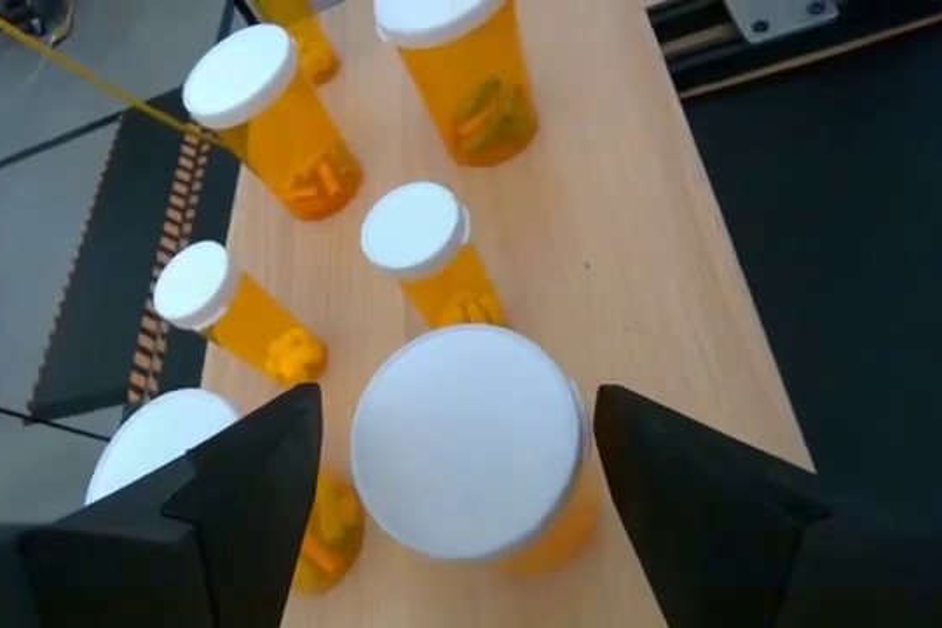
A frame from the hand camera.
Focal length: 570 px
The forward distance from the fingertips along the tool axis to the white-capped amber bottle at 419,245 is 4 centimeters.
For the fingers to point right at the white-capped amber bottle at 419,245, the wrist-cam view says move up.
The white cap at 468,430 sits 10 centimeters from the camera.
